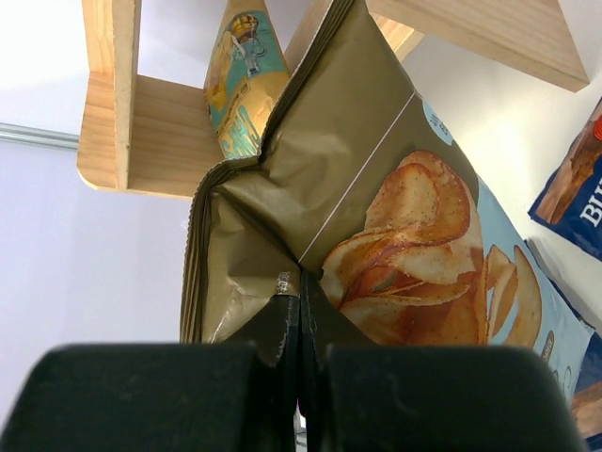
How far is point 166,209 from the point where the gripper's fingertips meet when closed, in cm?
89.4

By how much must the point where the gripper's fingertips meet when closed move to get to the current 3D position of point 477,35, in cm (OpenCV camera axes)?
(14.2, -17.7, 14.7)

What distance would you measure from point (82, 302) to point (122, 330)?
10.8 cm

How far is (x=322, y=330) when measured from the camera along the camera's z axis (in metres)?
0.086

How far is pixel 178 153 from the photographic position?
0.560 meters

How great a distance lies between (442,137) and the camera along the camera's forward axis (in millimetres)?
156

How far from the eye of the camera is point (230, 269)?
12.0 centimetres

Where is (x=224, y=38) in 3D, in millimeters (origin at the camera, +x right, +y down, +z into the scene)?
(-104, -248, 473)

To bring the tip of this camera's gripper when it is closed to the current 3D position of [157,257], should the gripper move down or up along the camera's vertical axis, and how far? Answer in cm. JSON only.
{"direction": "down", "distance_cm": 4.9}

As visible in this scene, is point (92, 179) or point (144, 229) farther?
point (144, 229)

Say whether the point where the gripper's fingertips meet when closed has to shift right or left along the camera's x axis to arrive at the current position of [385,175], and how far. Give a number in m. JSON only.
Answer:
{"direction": "right", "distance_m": 0.032}

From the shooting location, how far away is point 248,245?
4.87 inches

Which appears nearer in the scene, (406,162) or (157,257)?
(406,162)

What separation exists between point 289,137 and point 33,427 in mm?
114

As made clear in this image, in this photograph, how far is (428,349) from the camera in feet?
0.109

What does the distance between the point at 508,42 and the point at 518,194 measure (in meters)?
0.178

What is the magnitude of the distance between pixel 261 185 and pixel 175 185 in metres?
0.455

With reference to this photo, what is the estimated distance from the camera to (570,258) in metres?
0.366

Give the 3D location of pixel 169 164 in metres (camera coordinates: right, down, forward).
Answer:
(-0.202, -0.098, 0.549)

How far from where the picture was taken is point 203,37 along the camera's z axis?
67.3 centimetres

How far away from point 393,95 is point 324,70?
0.097 ft

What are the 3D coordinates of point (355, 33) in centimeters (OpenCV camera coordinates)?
(1.9, -7.3, 13.7)

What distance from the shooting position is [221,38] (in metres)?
0.484

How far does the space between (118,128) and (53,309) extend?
0.600m

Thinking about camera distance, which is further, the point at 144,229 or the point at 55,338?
the point at 144,229

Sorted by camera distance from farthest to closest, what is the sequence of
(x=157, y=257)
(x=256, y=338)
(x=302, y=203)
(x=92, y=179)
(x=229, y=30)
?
(x=157, y=257) → (x=92, y=179) → (x=229, y=30) → (x=302, y=203) → (x=256, y=338)

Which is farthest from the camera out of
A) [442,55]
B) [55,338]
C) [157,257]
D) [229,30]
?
[157,257]
